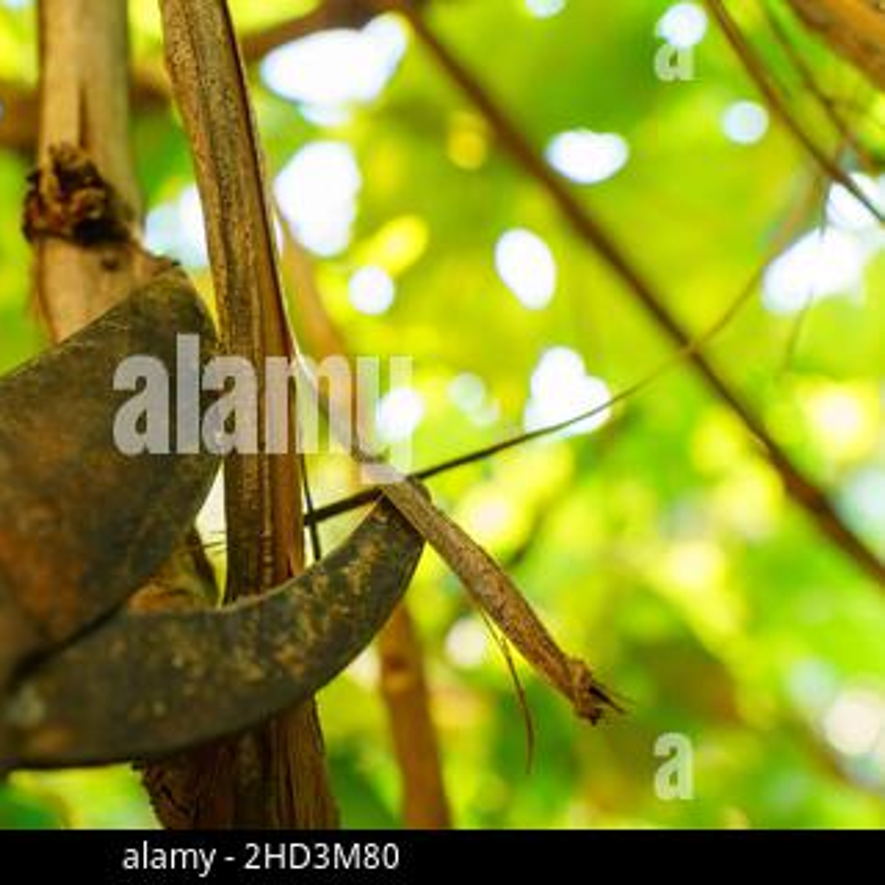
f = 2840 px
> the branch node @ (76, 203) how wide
Roughly 1.2 centimeters
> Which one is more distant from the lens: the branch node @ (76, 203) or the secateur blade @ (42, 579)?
The branch node
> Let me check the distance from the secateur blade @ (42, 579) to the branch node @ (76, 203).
Roughly 7.8 centimeters
